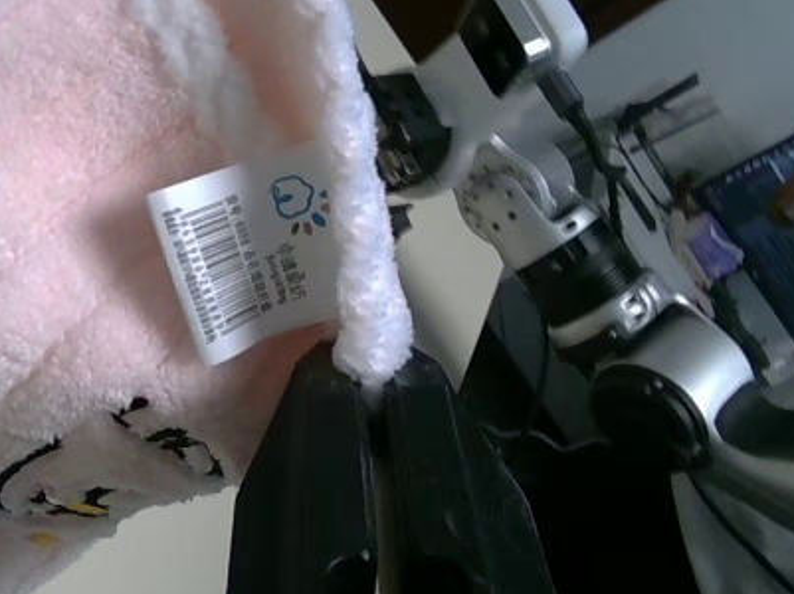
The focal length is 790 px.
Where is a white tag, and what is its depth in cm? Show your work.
Pixel: (246, 228)
Endpoints: (229, 167), (284, 331)
Span in the image = sqrt((284 - 229)^2 + (331 - 167)^2) = 173 px
Real span ≈ 2.6 cm
Depth = focal length * real span / span in the image = 790 * 2.6 / 173 = 11.9 cm
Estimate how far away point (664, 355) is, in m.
0.404
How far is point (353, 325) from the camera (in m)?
0.105
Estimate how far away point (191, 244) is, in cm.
11.6
